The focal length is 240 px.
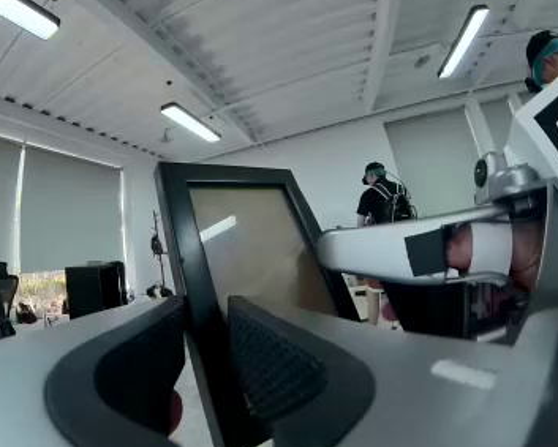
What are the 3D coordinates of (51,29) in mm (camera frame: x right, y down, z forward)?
(-1176, -1074, 627)

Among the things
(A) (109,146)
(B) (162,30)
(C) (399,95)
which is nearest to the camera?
(B) (162,30)

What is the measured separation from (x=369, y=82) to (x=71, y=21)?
3.092m

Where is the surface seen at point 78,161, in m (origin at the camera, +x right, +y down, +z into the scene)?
(-2.662, -0.783, 2.359)

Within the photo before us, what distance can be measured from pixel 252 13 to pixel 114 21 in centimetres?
101.5

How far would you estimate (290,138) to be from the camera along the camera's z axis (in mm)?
3732

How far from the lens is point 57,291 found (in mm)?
2007

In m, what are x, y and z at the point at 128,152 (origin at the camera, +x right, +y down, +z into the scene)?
(-2.273, -1.079, 3.034)

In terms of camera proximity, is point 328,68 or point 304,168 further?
point 304,168

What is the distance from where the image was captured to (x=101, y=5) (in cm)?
74.5

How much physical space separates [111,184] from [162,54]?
2.444 meters

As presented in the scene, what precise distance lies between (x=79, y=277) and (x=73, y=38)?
196.1cm

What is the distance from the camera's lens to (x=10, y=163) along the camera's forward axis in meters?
1.433

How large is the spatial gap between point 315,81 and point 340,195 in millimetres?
1678

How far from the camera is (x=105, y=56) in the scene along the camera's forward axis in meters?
1.280

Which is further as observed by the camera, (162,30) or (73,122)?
(73,122)

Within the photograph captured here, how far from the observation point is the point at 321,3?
1.434m

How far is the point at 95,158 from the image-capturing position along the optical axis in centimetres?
257.8

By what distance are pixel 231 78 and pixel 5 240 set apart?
9.889ft

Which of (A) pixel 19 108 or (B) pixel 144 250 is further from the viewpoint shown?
(B) pixel 144 250

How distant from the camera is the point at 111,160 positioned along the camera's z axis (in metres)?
2.870

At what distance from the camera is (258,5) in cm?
132.5

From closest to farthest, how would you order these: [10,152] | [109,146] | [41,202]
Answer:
[10,152] → [41,202] → [109,146]
